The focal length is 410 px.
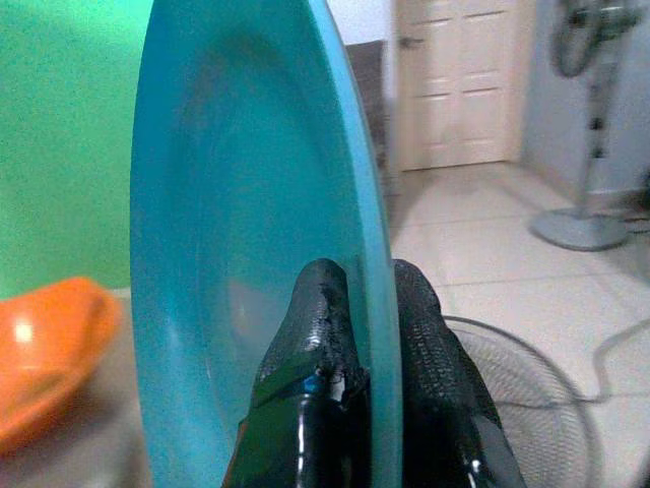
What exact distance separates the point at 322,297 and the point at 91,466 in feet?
0.92

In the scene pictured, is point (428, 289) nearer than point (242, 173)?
Yes

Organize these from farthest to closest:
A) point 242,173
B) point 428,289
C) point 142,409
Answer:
point 142,409 → point 242,173 → point 428,289

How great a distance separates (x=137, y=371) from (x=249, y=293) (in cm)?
8.2

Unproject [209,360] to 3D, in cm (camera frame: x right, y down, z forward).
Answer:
(-5.2, 5.4, 18.8)

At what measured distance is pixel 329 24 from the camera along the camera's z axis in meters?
0.07

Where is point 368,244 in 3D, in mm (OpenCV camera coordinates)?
(6, 1, 58)

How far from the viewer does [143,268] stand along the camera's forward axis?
0.20 meters

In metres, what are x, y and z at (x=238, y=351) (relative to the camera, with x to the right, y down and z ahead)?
(-0.035, 0.045, 0.168)

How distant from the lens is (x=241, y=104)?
0.13 metres

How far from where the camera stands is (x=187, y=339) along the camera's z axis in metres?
0.19

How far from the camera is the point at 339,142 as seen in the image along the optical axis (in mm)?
62

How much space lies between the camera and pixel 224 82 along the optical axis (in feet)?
0.44

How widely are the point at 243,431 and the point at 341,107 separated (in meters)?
0.05

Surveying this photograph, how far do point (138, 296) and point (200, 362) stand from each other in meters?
0.04

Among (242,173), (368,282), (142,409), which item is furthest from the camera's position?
(142,409)

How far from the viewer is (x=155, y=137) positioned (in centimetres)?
17.3

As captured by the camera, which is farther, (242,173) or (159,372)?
(159,372)

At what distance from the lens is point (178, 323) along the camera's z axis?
195 millimetres

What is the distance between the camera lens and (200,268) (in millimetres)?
188

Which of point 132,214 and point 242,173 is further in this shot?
point 132,214

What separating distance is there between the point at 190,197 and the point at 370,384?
0.14 meters
